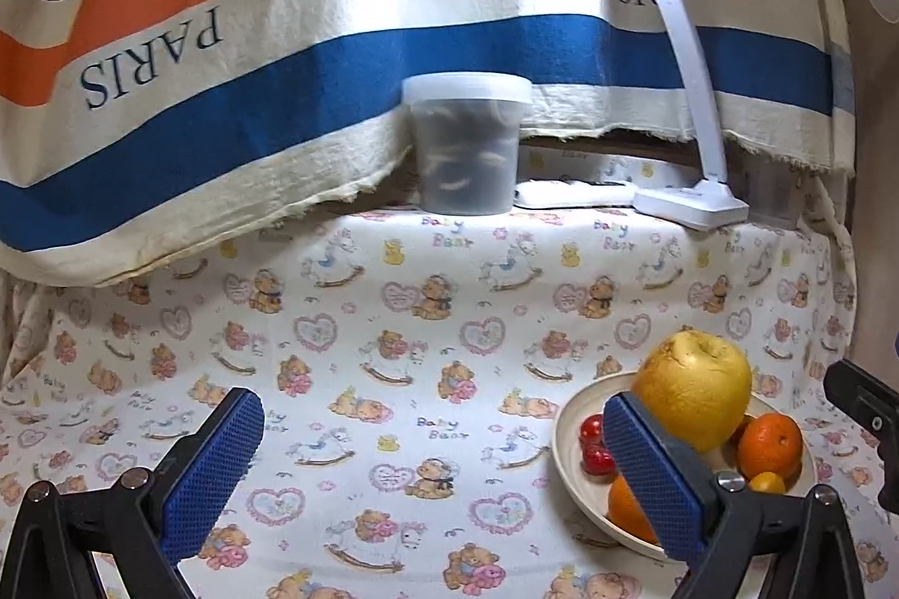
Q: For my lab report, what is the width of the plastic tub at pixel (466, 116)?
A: I'd estimate 8.0 centimeters.
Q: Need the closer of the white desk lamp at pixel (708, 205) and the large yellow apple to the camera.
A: Should be the large yellow apple.
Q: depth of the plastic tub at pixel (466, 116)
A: It's roughly 27.6 centimeters from the lens.
